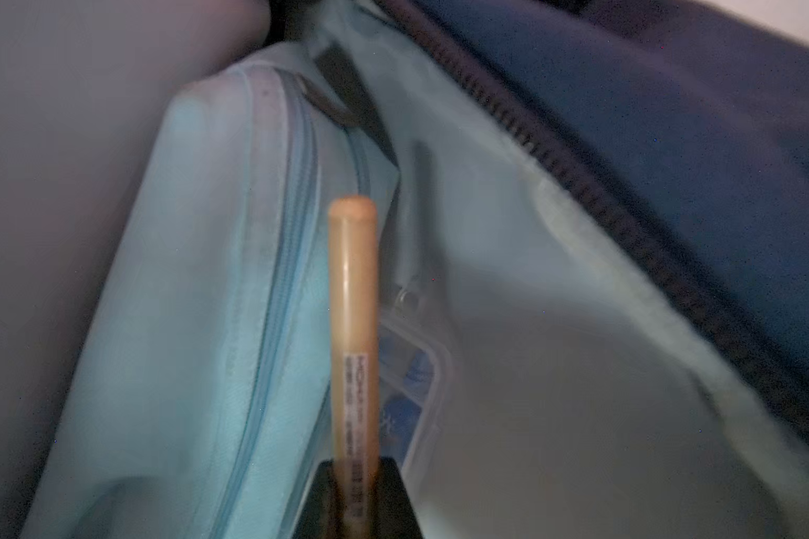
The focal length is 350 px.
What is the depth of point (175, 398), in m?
0.105
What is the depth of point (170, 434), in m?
0.107
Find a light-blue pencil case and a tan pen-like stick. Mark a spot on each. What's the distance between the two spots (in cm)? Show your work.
Light-blue pencil case: at (201, 344), depth ≈ 10.5 cm
Tan pen-like stick: at (353, 290), depth ≈ 7.8 cm
Offset across the image ≈ 4.9 cm
Depth offset = 10.5 - 7.8 = 2.7 cm
Distance = √(offset across the image² + depth offset²) = √(4.9² + 2.7²) = 5.6 cm
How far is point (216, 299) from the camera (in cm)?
10.4
